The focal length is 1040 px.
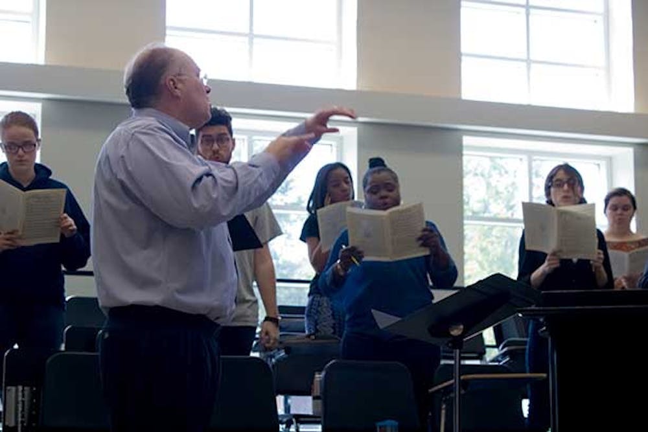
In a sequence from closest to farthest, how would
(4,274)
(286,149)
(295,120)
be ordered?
(286,149), (4,274), (295,120)

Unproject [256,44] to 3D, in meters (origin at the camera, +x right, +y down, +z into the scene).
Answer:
(-0.59, -1.50, 9.11)

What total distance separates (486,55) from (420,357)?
604 centimetres

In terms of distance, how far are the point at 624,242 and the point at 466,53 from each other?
4.85 metres

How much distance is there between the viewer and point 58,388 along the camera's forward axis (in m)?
3.66

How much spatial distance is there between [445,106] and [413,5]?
96 cm

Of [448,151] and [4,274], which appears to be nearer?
[4,274]

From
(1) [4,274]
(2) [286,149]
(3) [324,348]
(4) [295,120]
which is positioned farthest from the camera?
(4) [295,120]

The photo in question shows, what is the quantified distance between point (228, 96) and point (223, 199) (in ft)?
20.3

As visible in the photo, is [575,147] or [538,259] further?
[575,147]

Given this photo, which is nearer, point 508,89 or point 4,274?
point 4,274

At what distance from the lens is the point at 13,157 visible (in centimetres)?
406

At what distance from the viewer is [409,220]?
4023mm

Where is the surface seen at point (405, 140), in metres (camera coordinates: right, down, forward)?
(0.70, -0.64, 8.96)

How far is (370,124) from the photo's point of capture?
8.87m

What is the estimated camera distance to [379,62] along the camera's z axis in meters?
8.93

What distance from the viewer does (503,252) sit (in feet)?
31.0

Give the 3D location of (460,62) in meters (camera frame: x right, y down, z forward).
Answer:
(1.20, -1.35, 9.18)

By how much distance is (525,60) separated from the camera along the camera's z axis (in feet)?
32.2

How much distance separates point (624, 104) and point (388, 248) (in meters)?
6.36

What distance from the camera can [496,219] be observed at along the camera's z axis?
9.47 metres

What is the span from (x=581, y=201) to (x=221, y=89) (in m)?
4.15

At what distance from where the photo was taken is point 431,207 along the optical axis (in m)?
8.94
